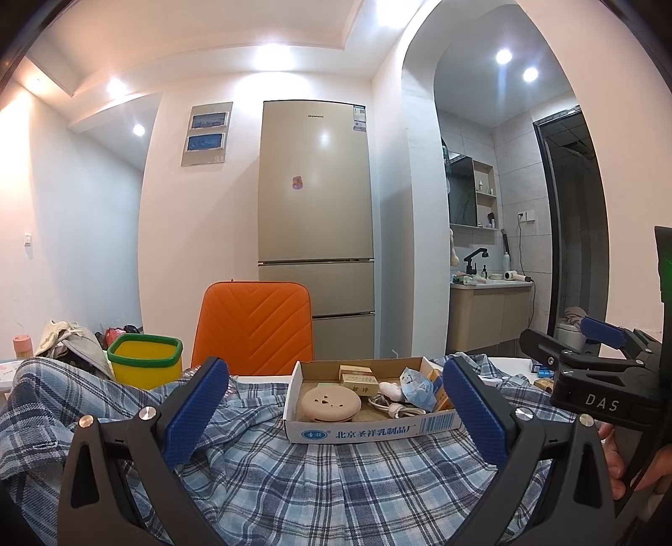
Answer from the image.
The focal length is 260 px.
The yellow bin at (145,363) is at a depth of 30.7 cm.
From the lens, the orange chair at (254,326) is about 68.5 cm away.
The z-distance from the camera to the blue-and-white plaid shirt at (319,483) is 21.3 cm.
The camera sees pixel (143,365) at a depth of 30.5 cm.
